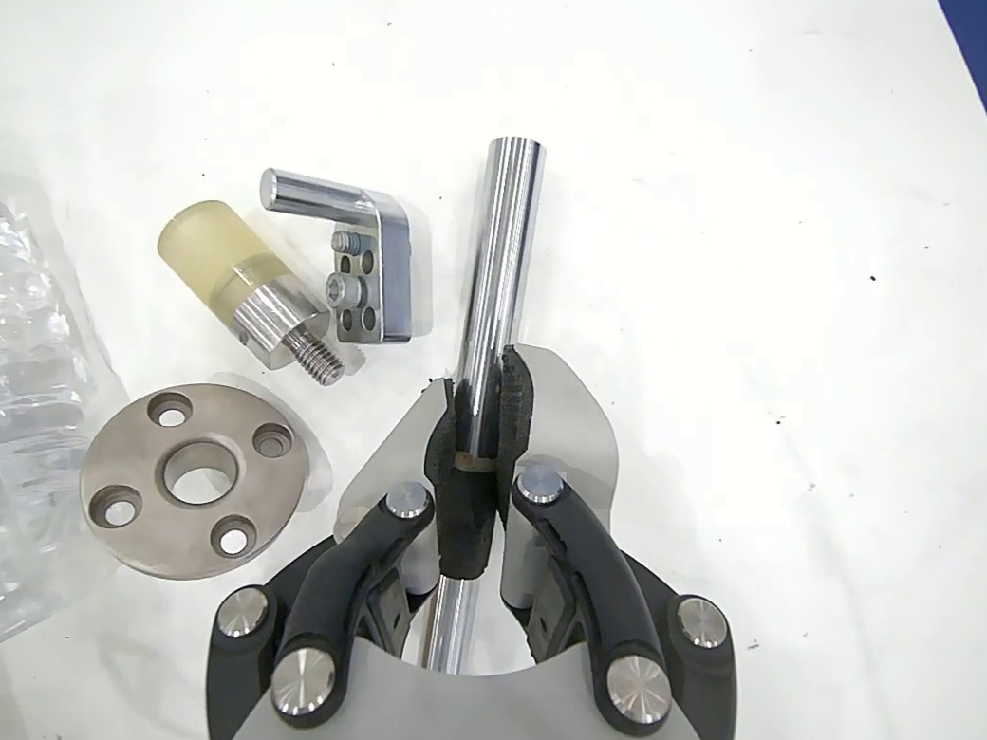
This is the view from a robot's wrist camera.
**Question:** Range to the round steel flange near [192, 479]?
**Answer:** The round steel flange near [192, 479] sits about 15.5cm away.

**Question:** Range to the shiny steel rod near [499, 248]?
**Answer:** The shiny steel rod near [499, 248] sits about 11.1cm away.

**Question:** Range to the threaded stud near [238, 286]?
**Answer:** The threaded stud near [238, 286] sits about 12.7cm away.

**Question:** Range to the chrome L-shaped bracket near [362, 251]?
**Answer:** The chrome L-shaped bracket near [362, 251] sits about 12.5cm away.

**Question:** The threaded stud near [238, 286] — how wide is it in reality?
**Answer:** It measures about 2.4cm.

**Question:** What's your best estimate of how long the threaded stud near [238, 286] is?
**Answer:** My estimate is 6.2cm.

